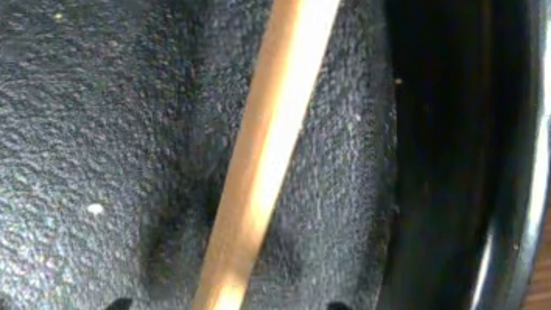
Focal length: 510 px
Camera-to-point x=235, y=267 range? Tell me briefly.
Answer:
About 90 mm from the camera.
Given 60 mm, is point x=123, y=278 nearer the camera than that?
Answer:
No.
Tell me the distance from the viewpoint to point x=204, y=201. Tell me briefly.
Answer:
About 97 mm.
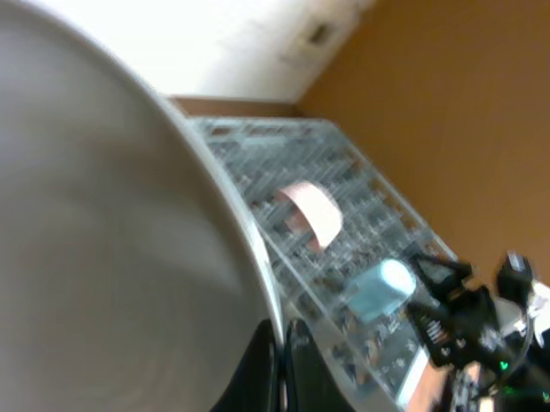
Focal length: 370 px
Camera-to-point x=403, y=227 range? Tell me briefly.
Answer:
About 812 mm from the camera.
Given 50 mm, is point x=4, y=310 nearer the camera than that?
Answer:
No.
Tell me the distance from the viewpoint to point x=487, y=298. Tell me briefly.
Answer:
About 422 mm.
